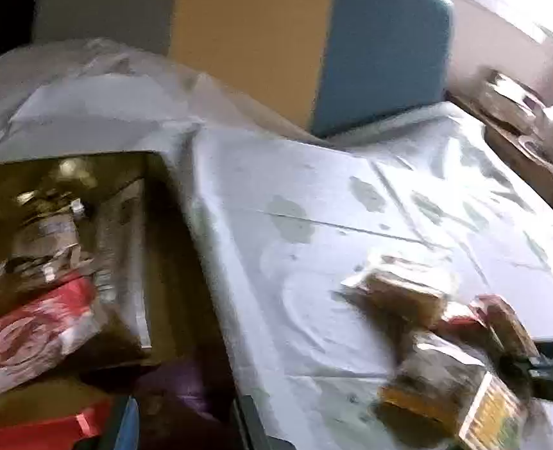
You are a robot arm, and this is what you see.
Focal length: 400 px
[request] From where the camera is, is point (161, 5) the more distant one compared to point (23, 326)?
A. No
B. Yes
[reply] B
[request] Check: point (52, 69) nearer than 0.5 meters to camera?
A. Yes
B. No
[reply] B
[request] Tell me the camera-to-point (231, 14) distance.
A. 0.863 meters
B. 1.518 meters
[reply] A
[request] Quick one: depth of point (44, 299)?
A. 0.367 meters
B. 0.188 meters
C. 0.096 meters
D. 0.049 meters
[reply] B
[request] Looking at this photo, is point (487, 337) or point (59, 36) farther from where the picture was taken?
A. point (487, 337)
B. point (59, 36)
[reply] B
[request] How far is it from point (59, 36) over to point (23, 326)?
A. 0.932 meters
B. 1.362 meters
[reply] A
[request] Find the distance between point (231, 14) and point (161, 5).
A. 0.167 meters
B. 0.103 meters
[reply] A
